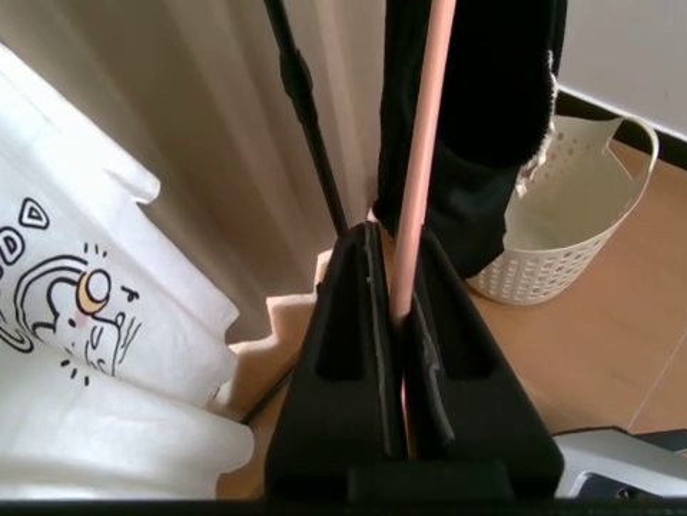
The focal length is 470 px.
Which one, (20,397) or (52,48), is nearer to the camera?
(20,397)

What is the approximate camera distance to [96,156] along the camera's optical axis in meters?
0.565

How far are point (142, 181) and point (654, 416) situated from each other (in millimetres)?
1088

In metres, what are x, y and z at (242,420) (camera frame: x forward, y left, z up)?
(1.127, 0.239, -0.390)

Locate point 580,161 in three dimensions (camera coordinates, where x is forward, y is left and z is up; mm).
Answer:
(1087, -564, 230)

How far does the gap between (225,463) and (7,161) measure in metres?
0.545

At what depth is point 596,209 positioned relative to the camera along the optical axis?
105.5cm

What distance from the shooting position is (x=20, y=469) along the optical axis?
0.398 meters

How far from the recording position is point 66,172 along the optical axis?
518 mm

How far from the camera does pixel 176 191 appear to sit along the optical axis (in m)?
0.817

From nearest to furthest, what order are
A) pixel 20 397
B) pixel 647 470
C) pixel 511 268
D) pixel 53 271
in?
1. pixel 20 397
2. pixel 53 271
3. pixel 647 470
4. pixel 511 268

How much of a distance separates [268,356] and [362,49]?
0.768 m

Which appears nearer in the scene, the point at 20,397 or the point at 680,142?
the point at 20,397

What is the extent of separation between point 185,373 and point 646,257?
111.2 cm

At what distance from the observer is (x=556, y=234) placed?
3.856ft

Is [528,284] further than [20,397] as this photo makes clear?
Yes

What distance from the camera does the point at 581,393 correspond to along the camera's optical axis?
1.024 metres

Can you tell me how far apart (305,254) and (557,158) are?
668 millimetres

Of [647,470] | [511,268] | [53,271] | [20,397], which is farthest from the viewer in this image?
[511,268]

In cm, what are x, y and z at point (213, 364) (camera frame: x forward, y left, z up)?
(83.1, 22.6, -18.8)

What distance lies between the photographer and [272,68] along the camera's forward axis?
0.823 meters

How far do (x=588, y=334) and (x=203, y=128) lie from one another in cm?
95.6

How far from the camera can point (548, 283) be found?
104.1 cm
